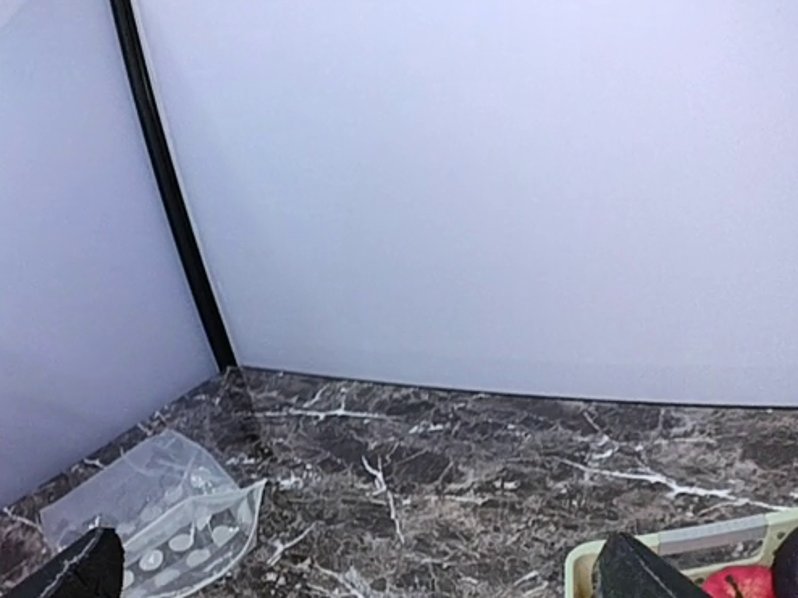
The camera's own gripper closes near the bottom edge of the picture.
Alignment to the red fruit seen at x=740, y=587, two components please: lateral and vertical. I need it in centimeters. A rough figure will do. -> Right: 24 cm, down: 19 cm
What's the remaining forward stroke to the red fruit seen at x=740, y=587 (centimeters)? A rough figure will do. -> 9 cm
